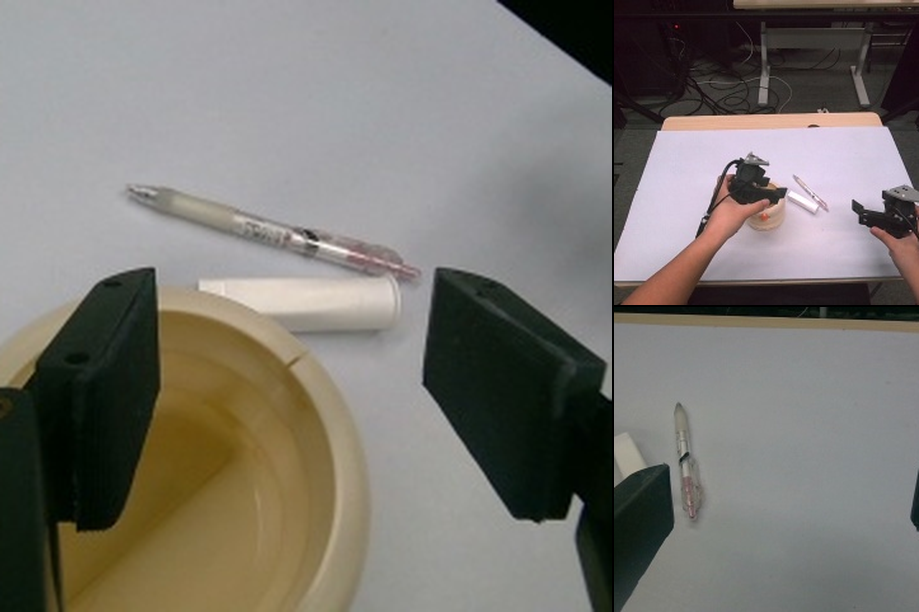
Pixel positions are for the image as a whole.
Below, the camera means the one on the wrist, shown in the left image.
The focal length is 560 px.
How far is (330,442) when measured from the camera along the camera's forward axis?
13.0cm

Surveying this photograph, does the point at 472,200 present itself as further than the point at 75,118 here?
Yes

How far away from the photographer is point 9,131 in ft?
0.853

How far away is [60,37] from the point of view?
0.975ft

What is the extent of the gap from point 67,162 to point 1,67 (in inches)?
2.81

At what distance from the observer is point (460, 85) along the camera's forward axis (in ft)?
1.224

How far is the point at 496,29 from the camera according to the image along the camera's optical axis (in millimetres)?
416

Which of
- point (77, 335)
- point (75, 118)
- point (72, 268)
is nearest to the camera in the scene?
point (77, 335)

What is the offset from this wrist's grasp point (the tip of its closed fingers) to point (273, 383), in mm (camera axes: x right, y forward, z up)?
(-9, 40, -19)

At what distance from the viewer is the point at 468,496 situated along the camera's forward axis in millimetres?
242

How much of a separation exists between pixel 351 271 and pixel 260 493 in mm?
118

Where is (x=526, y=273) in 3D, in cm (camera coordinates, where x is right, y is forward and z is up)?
(11.9, 31.1, 1.7)

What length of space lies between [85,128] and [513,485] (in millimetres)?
264

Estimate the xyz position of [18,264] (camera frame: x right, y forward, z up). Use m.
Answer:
(-0.125, 0.231, 0.018)

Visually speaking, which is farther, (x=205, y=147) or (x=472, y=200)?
(x=472, y=200)

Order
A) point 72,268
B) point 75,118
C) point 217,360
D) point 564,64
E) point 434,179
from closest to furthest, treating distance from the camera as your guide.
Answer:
point 217,360
point 72,268
point 75,118
point 434,179
point 564,64

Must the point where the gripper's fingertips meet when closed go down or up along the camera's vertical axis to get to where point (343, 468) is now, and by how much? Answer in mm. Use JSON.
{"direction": "down", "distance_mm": 35}

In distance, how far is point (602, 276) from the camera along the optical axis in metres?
0.326

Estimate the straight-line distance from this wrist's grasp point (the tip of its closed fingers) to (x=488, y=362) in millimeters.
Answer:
36

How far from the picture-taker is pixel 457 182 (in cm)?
33.0

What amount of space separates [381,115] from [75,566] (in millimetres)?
285

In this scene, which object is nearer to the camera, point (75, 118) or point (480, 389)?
point (480, 389)

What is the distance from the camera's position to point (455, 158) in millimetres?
338

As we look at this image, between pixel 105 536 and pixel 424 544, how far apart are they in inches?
4.91

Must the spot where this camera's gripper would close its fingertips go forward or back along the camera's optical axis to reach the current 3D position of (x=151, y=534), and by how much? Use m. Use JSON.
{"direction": "forward", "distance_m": 0.086}

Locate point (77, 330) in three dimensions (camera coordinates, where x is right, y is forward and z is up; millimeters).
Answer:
(-35, 81, -4)

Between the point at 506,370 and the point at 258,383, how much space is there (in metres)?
0.087
